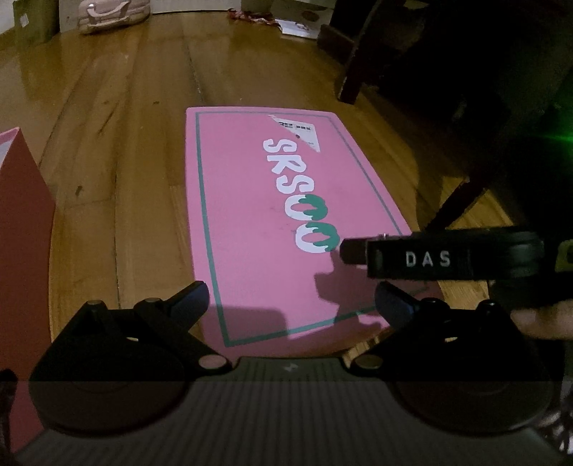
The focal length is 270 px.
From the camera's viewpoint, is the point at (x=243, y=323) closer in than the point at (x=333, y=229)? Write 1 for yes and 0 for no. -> 1
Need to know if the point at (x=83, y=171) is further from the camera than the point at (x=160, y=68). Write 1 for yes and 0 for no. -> 0
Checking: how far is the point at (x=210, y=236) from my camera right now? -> Roughly 0.193 metres from the viewpoint.
